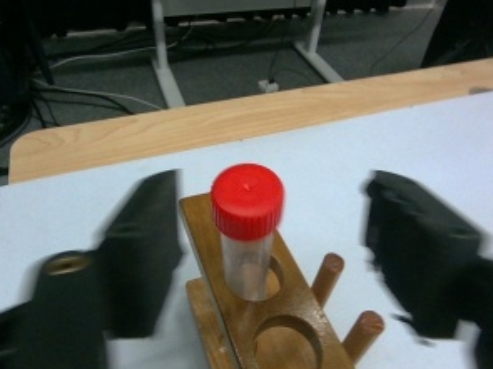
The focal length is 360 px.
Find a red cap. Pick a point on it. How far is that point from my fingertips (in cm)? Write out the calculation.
Where the fingertips would meet: at (271, 209), depth: about 11.4 cm
Red cap: at (246, 189), depth: about 10.2 cm
Forward = object depth - fingertip depth = 10.2 - 11.4 = -1.2 cm
Right of the fingertips: about -0.8 cm
Down from the fingertips: about -0.6 cm
Distance = sqrt(forward^2 + right^2 + down^2) = sqrt((-1.2)^2 + (-0.8)^2 + (-0.6)^2) = 1.6 cm
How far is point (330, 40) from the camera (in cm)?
199.4
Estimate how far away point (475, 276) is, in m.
0.068
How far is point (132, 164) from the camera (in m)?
0.301
